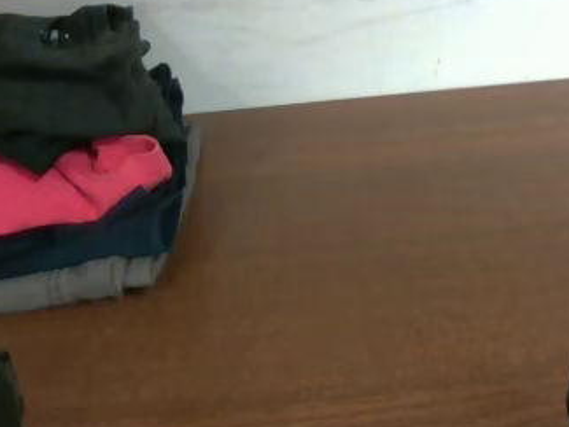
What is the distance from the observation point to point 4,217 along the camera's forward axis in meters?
0.377

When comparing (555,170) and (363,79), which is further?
(363,79)

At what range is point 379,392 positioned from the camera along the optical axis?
0.302 metres

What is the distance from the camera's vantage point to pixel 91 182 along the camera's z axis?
38.9 cm

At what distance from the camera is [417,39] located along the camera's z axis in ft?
1.919

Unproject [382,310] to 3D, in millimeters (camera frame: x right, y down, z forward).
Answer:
(60, 59, 350)

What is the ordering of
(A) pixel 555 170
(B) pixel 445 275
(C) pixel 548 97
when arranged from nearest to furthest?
(B) pixel 445 275 < (A) pixel 555 170 < (C) pixel 548 97

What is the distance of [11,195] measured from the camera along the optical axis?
381 millimetres

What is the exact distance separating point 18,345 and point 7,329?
0.020m

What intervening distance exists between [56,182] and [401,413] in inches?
10.43

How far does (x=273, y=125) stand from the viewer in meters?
0.588

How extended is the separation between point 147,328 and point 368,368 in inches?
5.47

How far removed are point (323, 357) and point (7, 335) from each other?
0.667 ft

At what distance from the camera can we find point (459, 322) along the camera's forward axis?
1.099 feet

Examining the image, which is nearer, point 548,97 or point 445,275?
point 445,275

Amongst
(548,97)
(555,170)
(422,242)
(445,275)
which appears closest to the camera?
(445,275)

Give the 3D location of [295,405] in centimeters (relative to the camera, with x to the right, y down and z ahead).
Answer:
(0.6, 9.9, 30.2)

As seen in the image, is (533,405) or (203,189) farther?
(203,189)

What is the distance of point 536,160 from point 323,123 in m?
0.208

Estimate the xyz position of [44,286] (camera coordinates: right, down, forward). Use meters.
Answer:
(-0.156, 0.047, 0.376)

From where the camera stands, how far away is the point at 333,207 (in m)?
0.449

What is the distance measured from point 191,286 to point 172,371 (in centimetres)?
7.2

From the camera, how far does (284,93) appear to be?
2.042ft
